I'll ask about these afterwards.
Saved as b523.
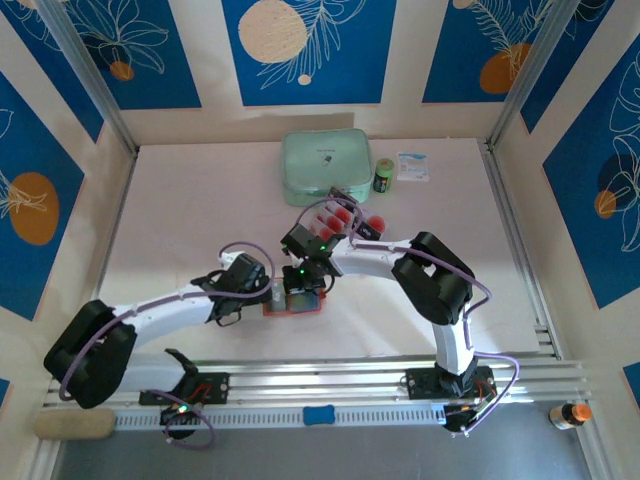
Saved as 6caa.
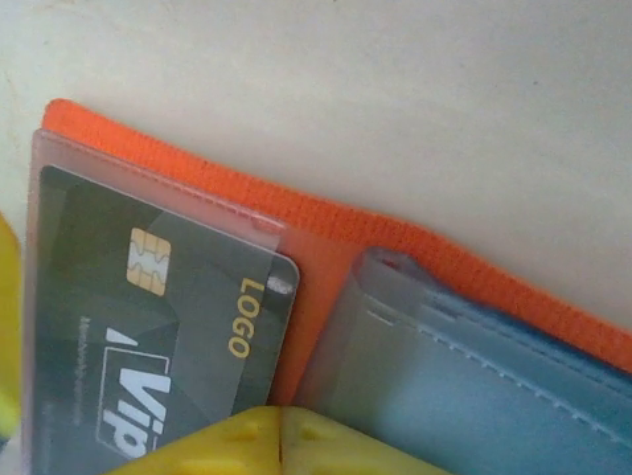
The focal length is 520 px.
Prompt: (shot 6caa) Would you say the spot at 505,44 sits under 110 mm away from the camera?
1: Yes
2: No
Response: 1

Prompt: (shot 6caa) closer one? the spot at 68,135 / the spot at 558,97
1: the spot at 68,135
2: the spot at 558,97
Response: 2

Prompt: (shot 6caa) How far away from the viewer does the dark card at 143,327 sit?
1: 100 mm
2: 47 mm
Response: 1

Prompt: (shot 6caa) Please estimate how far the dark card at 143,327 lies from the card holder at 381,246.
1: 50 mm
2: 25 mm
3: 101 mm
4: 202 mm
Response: 1

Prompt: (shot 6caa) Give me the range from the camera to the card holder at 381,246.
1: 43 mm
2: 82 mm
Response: 2

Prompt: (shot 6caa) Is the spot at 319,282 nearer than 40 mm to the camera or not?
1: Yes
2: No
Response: 2

